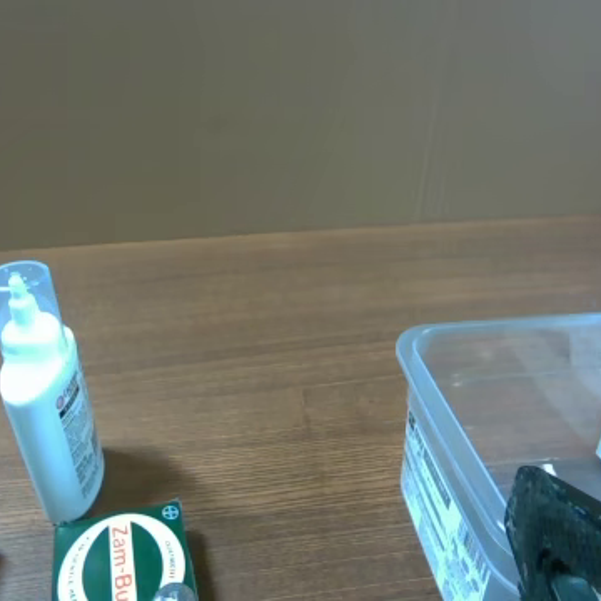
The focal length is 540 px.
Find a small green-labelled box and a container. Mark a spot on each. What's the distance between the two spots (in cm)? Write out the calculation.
Small green-labelled box: at (121, 560), depth ≈ 24.1 cm
Container: at (518, 381), depth ≈ 29.0 cm
Gap in the image plane ≈ 21.4 cm
Depth gap = 29.0 - 24.1 = 4.9 cm
Straight-line distance = √(gap in the image plane² + depth gap²) = √(21.4² + 4.9²) = 22.0 cm
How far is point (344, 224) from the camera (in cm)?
62.8
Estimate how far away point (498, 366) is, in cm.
28.2
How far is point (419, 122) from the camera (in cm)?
57.5
